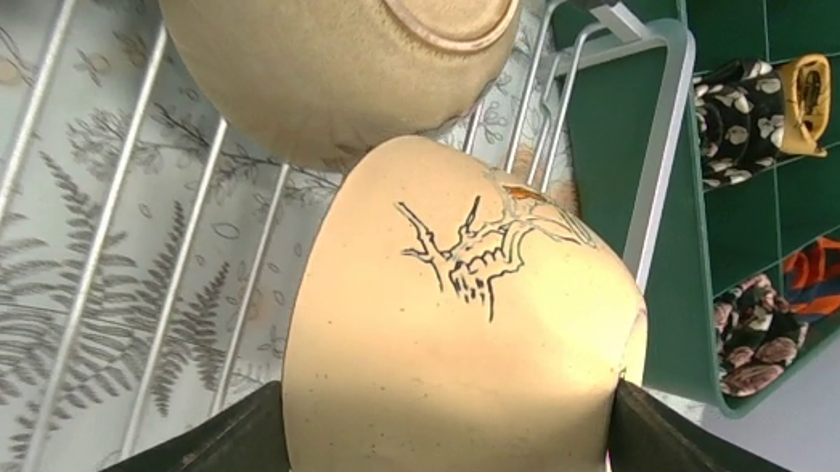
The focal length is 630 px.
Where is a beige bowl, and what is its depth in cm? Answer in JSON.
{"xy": [336, 39], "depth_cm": 16.0}
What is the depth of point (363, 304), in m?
0.13
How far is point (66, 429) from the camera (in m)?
0.21
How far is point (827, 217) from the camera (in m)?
0.46
